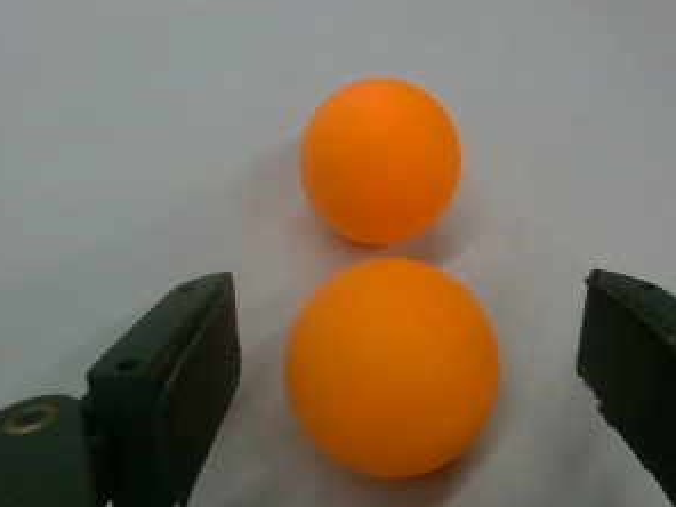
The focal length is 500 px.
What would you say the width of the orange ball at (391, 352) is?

I'd estimate 3.7 cm.

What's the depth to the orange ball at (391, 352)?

8.0 cm.

